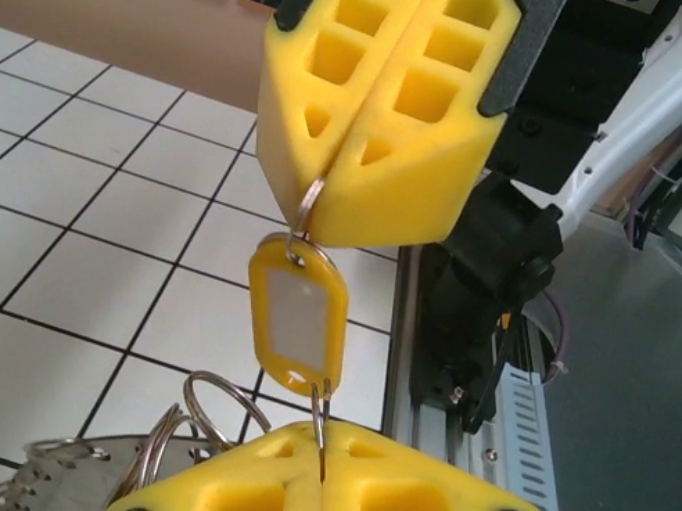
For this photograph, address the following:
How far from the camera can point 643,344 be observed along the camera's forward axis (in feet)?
1.916

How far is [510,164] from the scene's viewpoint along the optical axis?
0.548 feet

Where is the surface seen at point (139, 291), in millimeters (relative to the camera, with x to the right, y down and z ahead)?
(-165, 29, 440)

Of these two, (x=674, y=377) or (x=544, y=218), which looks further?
(x=674, y=377)

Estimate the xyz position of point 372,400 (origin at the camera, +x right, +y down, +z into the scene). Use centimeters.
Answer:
(2.4, 11.4, 43.3)

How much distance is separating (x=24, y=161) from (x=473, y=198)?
1.368ft

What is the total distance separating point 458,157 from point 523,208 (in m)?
0.328

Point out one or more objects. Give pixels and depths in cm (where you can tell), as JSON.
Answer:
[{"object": "yellow tag", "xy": [297, 320], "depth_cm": 11.5}, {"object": "split ring", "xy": [309, 204]}]

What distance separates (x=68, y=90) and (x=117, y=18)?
0.157m

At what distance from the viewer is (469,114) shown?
101mm

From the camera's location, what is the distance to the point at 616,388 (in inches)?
20.64

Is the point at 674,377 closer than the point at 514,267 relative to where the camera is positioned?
No

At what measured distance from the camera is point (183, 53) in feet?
2.366

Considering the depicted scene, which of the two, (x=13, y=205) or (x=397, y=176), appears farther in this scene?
(x=13, y=205)

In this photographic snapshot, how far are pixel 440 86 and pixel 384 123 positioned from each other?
0.014m

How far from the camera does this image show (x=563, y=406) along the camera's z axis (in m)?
0.489

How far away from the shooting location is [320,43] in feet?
0.355

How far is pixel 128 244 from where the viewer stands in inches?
18.63
